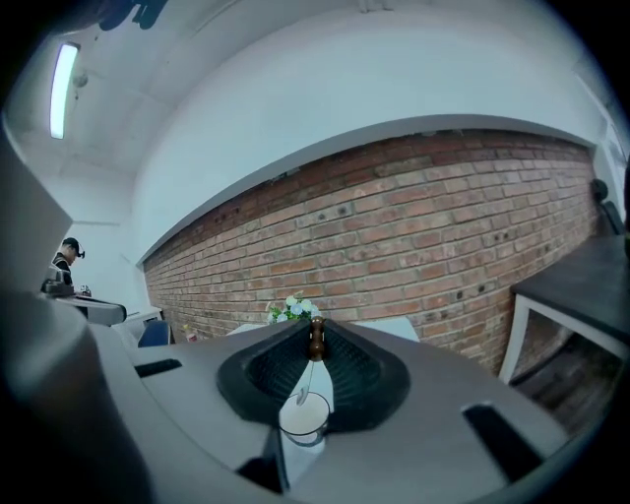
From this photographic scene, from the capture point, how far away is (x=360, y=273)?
1.756ft

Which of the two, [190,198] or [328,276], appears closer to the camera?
[328,276]

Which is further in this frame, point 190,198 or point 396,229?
point 190,198

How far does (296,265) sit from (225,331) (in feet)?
2.31

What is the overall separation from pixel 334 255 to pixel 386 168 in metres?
0.39

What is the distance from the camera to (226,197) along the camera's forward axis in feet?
2.13

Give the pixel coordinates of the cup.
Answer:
(302, 422)

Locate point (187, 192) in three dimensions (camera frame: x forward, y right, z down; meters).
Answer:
(0.689, -0.771, -0.343)

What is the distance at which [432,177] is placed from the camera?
1.427 feet

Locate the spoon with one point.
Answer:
(302, 396)

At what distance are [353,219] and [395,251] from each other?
0.19 m

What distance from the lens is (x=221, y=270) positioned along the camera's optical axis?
777 mm

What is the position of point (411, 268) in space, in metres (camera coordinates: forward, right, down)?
(0.474, 0.342, 0.067)

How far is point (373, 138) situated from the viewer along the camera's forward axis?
0.44 m

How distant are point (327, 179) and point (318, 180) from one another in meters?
0.04

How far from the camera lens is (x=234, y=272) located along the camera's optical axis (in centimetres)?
74.1

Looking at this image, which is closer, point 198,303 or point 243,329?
point 243,329

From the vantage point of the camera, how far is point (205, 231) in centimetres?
82.4

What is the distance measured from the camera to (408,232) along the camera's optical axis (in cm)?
47.7
